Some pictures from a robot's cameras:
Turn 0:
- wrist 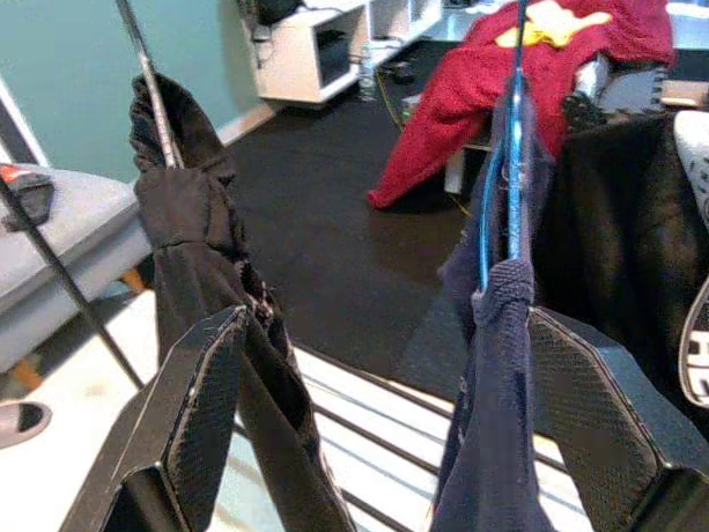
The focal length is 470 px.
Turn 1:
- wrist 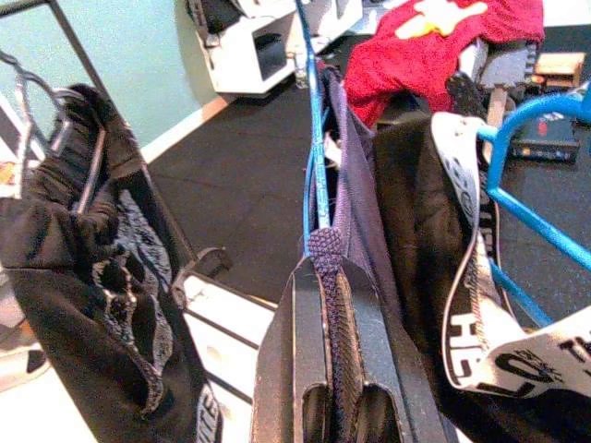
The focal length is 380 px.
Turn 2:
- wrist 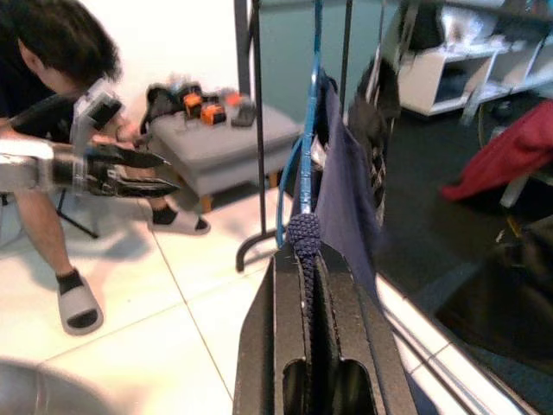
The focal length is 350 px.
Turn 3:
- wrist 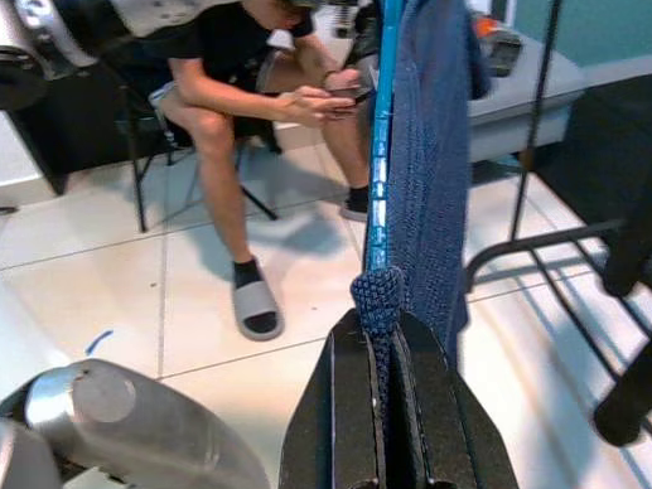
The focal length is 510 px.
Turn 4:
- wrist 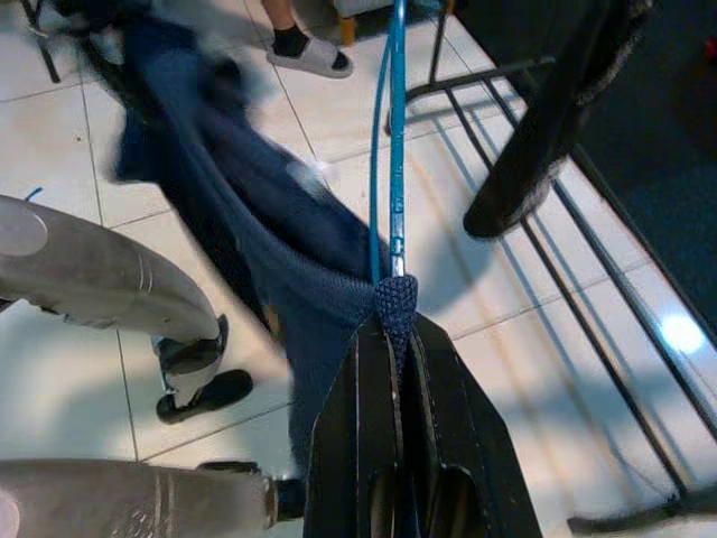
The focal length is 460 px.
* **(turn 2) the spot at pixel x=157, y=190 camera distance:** 0.466 m
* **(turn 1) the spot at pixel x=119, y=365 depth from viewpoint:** 0.312 m
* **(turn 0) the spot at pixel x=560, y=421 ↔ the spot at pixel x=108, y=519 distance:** 0.082 m
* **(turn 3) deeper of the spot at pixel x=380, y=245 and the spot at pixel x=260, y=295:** the spot at pixel x=260, y=295
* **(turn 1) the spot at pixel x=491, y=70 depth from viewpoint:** 1.091 m
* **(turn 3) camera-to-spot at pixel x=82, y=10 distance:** 0.309 m
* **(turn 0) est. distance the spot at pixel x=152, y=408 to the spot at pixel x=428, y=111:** 1.243 m
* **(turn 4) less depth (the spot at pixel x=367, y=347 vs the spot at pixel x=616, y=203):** the spot at pixel x=367, y=347
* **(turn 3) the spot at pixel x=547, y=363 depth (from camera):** 0.992 m
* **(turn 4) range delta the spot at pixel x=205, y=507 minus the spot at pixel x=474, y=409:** 0.303 m
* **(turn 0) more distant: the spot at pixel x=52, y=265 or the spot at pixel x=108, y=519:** the spot at pixel x=52, y=265
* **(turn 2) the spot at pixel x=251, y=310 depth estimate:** 0.076 m
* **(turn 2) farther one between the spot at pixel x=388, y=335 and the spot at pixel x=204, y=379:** the spot at pixel x=204, y=379
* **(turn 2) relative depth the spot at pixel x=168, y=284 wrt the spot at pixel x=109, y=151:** 0.830 m
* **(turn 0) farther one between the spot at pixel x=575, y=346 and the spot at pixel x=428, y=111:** the spot at pixel x=428, y=111
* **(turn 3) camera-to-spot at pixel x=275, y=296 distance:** 1.136 m
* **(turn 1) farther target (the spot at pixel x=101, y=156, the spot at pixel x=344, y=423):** the spot at pixel x=101, y=156
